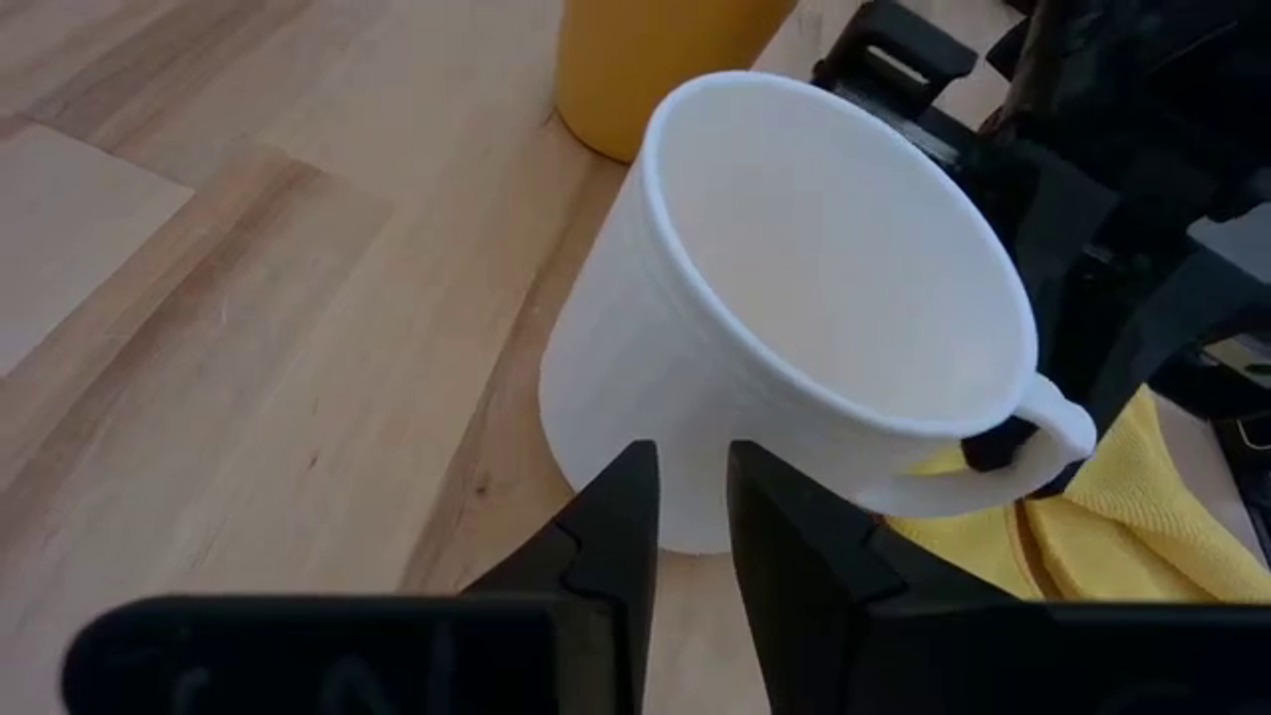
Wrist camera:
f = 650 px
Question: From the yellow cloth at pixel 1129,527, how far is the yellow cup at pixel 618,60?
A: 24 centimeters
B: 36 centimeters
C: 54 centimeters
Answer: A

